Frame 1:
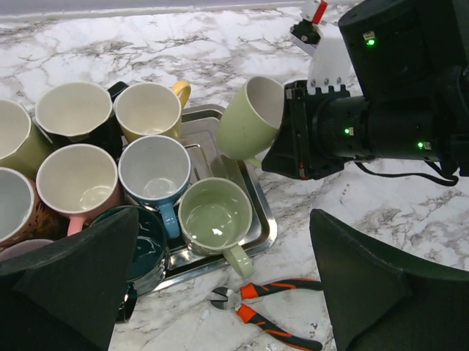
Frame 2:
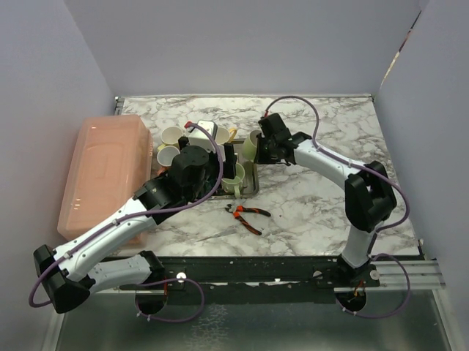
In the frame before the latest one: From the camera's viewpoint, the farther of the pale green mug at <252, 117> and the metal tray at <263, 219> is the metal tray.
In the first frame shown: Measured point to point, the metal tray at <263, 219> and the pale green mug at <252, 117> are 17cm apart.
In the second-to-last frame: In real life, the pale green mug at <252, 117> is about 12cm long.
